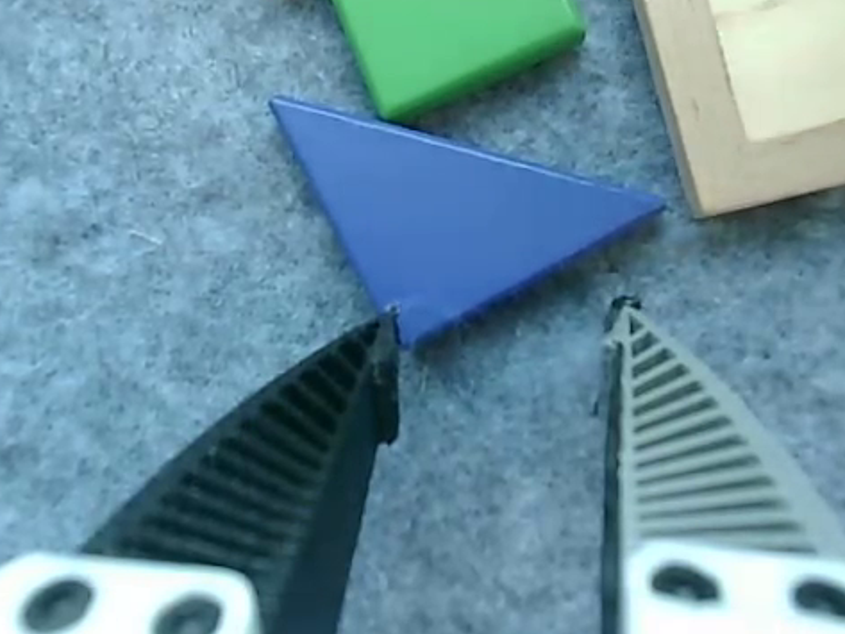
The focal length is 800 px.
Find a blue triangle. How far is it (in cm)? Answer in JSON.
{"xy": [449, 225], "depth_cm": 12.3}
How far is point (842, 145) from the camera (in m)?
0.118
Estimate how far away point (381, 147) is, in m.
0.125
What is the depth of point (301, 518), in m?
0.085
